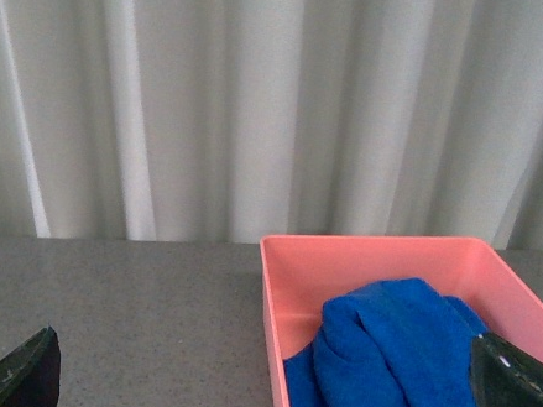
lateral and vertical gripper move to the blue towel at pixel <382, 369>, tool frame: 5 in right; 10 in down
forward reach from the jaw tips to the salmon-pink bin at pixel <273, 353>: 9 in
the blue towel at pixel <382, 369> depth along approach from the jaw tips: 9 in
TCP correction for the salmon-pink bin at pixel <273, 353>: 2 in right; 9 in down
